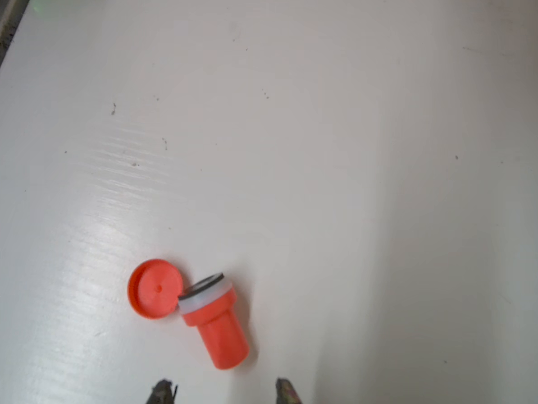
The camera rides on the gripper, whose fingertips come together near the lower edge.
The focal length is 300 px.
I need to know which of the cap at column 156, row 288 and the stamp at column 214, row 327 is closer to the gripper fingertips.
the stamp
